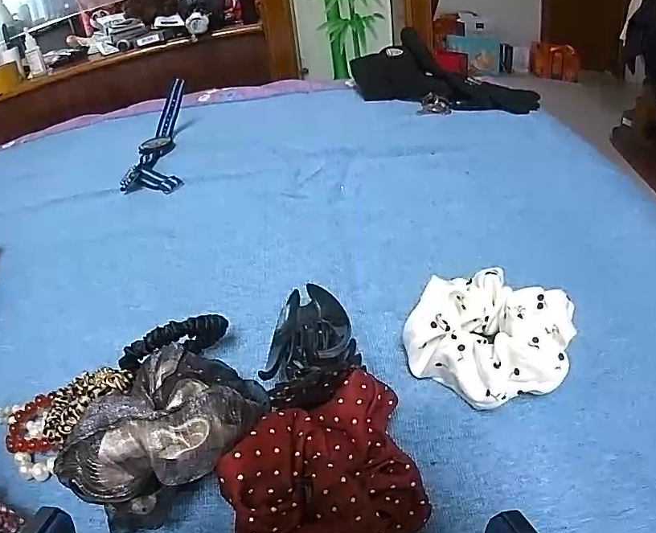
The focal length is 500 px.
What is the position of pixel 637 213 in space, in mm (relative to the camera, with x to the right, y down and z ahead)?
(287, -64, 395)

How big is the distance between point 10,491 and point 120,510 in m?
0.093

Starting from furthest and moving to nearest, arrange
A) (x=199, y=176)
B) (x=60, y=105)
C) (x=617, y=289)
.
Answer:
(x=60, y=105) → (x=199, y=176) → (x=617, y=289)

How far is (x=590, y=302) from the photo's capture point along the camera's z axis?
296 millimetres

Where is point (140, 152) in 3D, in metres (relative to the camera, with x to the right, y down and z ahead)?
(-0.217, -0.143, 0.549)

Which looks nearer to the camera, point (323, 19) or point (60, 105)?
point (60, 105)

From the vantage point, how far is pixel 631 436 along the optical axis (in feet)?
0.690

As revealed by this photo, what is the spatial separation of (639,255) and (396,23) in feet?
2.562

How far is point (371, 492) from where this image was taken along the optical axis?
16.8cm

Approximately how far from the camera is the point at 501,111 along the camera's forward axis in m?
0.610

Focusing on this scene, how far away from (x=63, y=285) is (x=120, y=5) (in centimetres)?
81.2

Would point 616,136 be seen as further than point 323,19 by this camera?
Yes

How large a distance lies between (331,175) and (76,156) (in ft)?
1.189

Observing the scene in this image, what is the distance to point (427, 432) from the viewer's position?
0.224m

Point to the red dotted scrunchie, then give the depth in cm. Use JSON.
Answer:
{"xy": [325, 499], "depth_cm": 15.8}

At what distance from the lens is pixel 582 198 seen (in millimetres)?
414

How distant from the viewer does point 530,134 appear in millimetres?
542

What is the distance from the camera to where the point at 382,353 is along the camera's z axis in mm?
268
